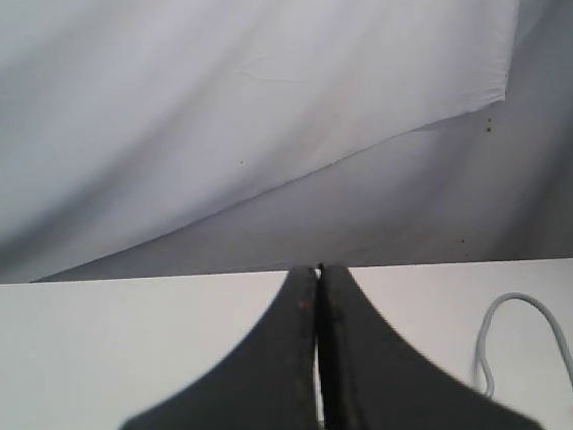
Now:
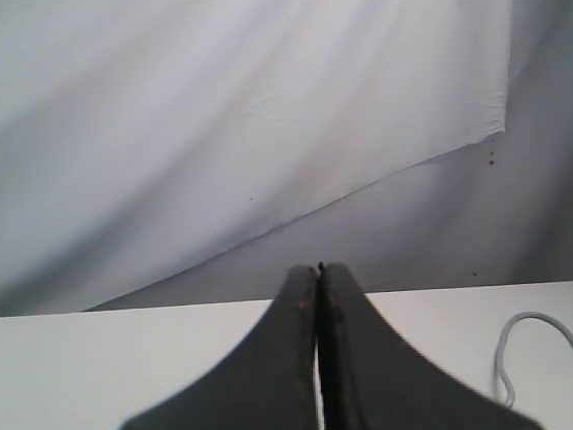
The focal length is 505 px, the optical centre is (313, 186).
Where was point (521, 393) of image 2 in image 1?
[499, 382]
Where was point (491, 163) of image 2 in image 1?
[488, 130]
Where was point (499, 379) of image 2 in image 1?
[479, 367]
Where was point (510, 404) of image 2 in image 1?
[490, 396]
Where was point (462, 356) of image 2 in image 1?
[445, 339]
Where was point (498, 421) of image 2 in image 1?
on the gripper
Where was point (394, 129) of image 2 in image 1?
[392, 94]
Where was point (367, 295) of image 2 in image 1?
[355, 269]
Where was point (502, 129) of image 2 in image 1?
[503, 97]
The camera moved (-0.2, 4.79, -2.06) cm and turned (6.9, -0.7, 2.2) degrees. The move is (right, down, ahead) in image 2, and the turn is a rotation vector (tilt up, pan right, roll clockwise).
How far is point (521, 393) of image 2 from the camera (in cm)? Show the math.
Same point in image 1: (499, 382)
Lens distortion: small
With the camera's turn undone = (499, 382) rotated by (-6.9, 0.7, -2.2) degrees = (526, 449)
Disparity in y = 449 - 393 = 56 px
Pixels from centre = 449 - 186 = 263 px
Depth = (focal length * move down - pixels from centre * move ahead) / disparity = (505 * 4.79 - 263 * (-2.06)) / 56 = (2418.95 - (-541.78)) / 56 = 2960.73 / 56 = 52.9 cm
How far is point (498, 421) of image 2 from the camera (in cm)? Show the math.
Same point in image 1: it moves with the camera, so can't triangulate
Depth by eye ≈ 5.7 cm
